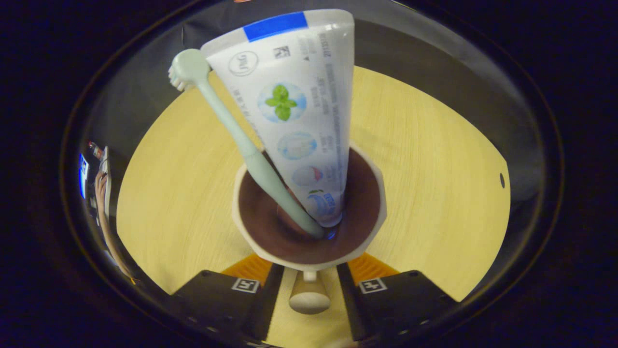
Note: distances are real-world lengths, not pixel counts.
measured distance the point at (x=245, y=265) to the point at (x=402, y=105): 38.0 cm
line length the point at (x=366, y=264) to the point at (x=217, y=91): 45.7 cm
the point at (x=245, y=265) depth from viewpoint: 8.8 cm
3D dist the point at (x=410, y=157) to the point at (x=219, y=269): 37.1 cm
